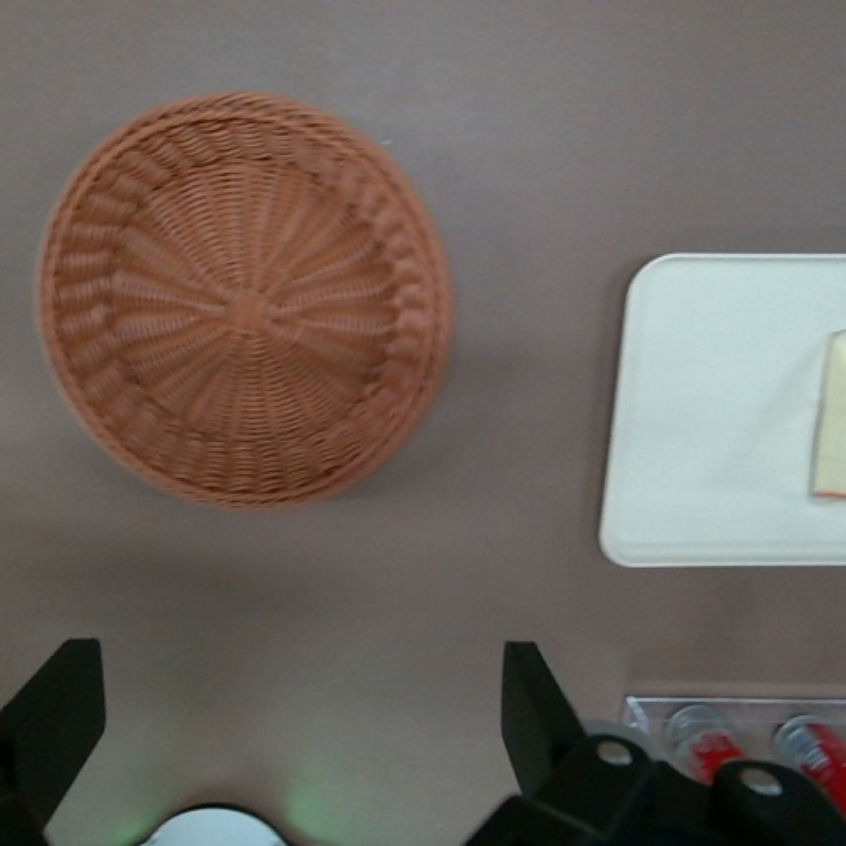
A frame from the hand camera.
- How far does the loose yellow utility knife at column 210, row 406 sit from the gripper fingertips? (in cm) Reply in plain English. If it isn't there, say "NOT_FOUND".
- NOT_FOUND
